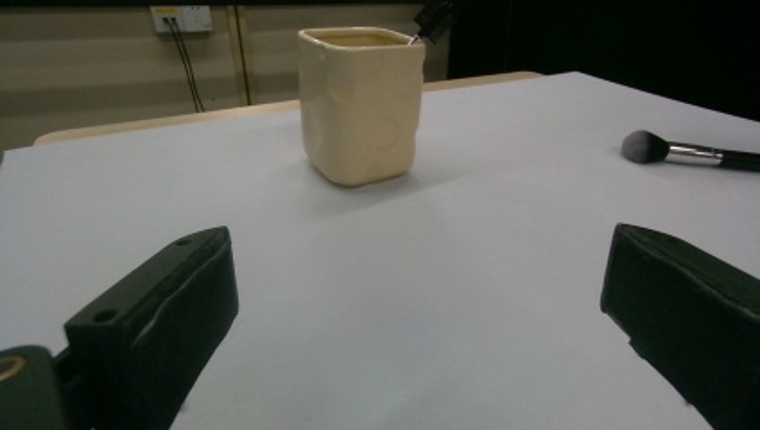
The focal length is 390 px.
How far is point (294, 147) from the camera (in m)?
0.382
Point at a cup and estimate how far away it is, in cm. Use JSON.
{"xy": [361, 103], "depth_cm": 27.6}
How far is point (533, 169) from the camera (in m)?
0.367
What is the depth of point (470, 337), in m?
0.201
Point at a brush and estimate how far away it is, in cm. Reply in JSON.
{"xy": [680, 153], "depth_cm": 38.1}
